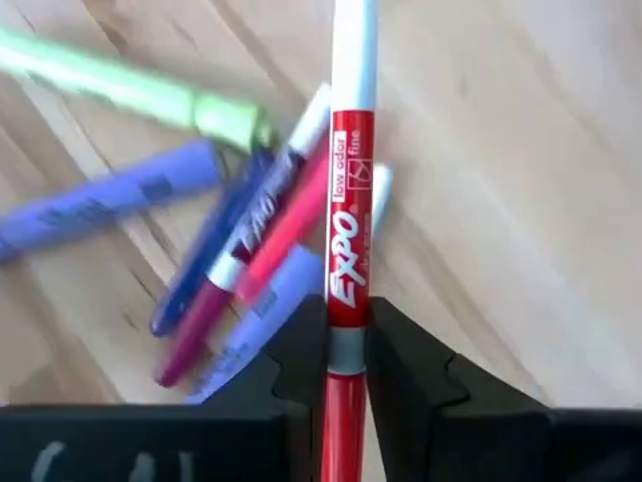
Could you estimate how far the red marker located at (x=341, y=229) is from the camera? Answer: 9.7 centimetres
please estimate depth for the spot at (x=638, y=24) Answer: 17.9 centimetres
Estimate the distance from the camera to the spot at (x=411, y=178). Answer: 18.2 centimetres
